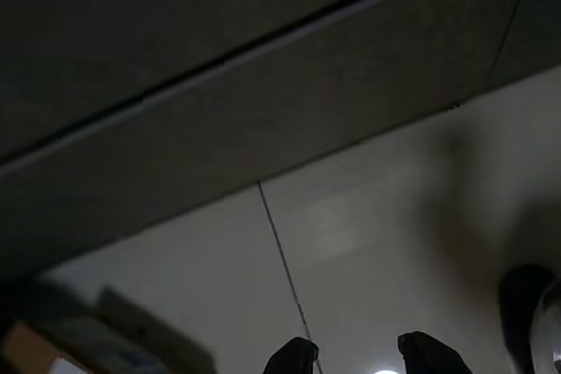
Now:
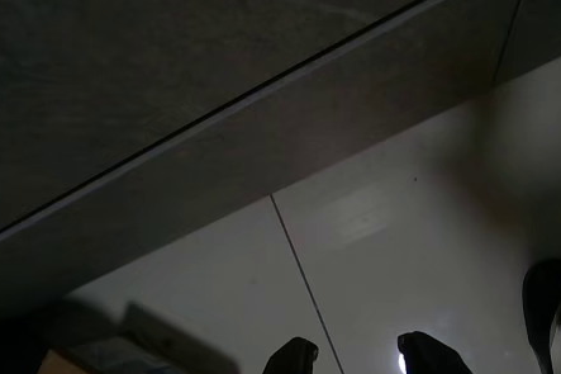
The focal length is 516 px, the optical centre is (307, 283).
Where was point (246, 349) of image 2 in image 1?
[225, 343]
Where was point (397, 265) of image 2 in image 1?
[382, 263]
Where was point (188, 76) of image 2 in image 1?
[198, 8]
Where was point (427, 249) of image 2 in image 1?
[413, 248]
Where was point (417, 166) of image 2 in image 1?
[408, 166]
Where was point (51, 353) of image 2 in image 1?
[18, 323]
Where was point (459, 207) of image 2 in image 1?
[447, 209]
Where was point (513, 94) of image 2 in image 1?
[506, 102]
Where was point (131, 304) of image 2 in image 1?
[106, 290]
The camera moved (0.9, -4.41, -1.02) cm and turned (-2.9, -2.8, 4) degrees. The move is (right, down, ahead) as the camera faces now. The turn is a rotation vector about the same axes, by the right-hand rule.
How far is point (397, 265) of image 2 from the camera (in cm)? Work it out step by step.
In image 1: (382, 263)
Lens distortion: small
Corrected for the turn = (382, 263) rotated by (2.9, 2.8, -4) degrees = (406, 230)
Disparity in y = 230 - 265 = -35 px
Pixels from centre = 230 - 283 = -53 px
Depth = (focal length * move down - pixels from centre * move ahead) / disparity = (516 * (-4.41) - (-53) * (-1.02)) / (-35) = (-2275.56 - 54.06) / (-35) = -2329.62 / (-35) = 66.6 cm
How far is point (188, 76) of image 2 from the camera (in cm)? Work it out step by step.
In image 1: (198, 8)
Lens distortion: small
Corrected for the turn = (198, 8) rotated by (2.9, 2.8, -4) degrees = (201, -16)
Disparity in y = -16 - 76 = -92 px
Pixels from centre = -16 - 283 = -299 px
Depth = (focal length * move down - pixels from centre * move ahead) / disparity = (516 * (-4.41) - (-299) * (-1.02)) / (-92) = (-2275.56 - 304.98) / (-92) = -2580.54 / (-92) = 28.0 cm
